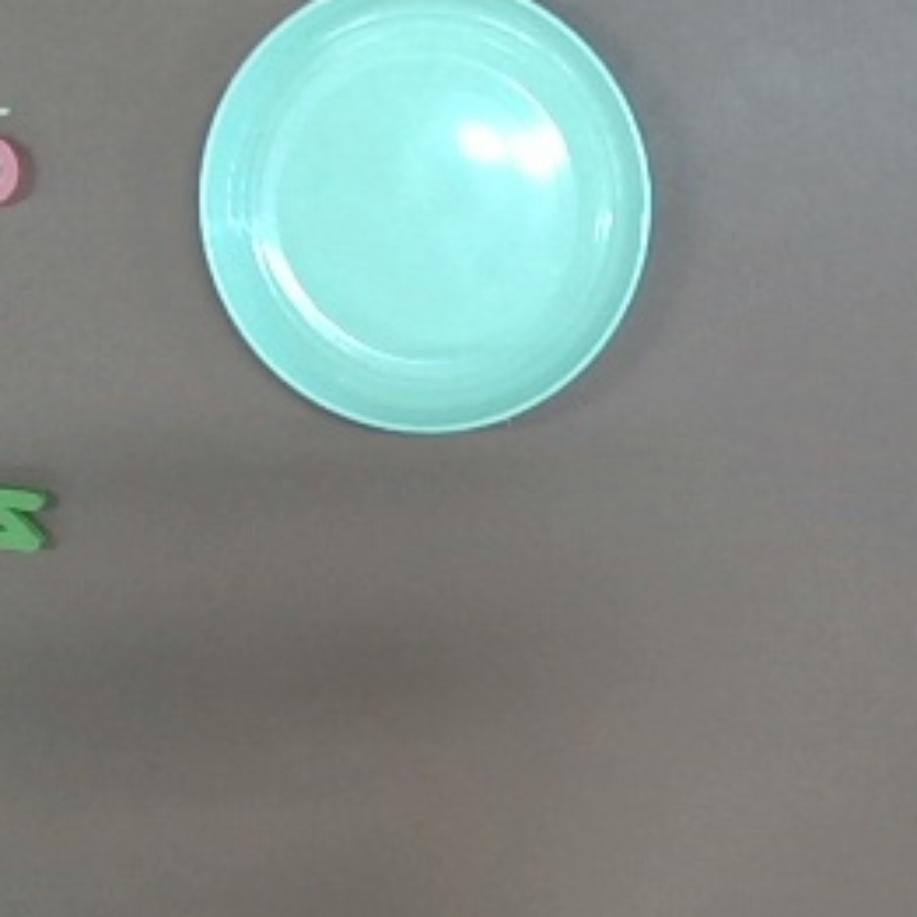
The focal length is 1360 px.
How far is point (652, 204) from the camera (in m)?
0.615
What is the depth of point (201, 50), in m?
0.609
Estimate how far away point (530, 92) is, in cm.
60.4
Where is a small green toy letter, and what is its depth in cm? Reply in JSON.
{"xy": [12, 509], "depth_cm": 64.7}
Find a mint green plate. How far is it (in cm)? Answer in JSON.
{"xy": [421, 162], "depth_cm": 61.2}
